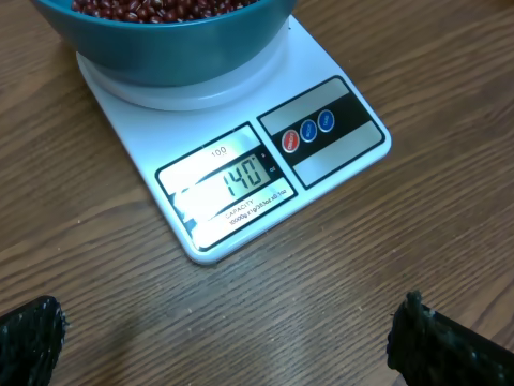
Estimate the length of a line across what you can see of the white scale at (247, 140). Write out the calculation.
Physical size: about 14.9 cm
Edge pixels: (136, 165), (324, 51)
Size in the image = sqrt((324 - 136)^2 + (165 - 51)^2) = 220 px
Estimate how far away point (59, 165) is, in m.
0.227
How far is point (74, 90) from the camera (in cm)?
24.9
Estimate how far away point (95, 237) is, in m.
0.211
